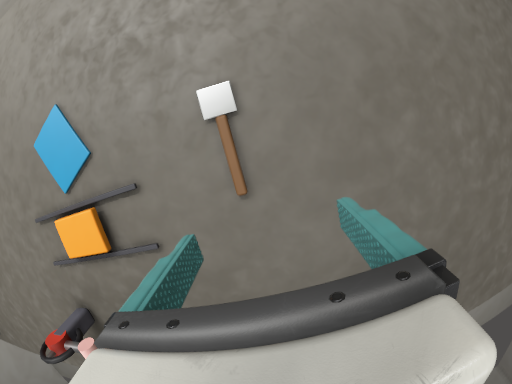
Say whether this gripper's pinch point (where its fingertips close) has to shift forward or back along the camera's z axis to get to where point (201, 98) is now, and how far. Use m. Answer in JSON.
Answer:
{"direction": "forward", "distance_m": 0.171}

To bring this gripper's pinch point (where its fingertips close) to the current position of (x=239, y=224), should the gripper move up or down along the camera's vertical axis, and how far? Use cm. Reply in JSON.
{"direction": "down", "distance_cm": 2.4}

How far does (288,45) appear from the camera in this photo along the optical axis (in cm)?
33.5

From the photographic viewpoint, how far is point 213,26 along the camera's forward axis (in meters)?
0.33

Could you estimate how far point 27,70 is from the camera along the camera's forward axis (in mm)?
346

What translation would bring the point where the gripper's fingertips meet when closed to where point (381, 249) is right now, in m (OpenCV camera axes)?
(0.048, -0.004, -0.083)

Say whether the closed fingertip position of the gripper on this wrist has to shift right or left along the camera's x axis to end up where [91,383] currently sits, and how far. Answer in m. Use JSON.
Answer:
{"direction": "left", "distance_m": 0.053}

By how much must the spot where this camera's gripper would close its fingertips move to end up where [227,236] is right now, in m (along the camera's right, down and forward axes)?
(-0.058, 0.046, 0.232)

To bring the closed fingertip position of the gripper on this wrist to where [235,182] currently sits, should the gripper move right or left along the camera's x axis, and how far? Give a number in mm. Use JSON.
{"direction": "left", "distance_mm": 41}

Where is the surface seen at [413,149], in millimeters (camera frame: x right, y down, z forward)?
(276, -74, 364)

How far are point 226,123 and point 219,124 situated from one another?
1.1cm

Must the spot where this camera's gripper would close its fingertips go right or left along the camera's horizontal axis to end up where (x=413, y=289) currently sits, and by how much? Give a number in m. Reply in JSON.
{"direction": "right", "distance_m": 0.033}

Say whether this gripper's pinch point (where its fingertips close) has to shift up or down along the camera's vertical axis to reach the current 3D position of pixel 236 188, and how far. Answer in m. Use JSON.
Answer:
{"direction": "up", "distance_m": 0.036}

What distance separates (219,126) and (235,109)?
1.40 inches

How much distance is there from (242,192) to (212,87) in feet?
0.56

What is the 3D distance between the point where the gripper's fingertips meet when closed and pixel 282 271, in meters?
0.27

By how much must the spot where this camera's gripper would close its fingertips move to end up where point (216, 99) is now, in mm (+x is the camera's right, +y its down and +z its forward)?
(-69, -172, 170)

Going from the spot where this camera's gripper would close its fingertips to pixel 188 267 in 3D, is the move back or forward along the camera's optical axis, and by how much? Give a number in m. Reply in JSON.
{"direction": "back", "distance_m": 0.026}

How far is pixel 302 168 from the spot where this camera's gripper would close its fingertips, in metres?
0.22

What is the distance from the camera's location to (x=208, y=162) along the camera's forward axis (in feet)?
1.26
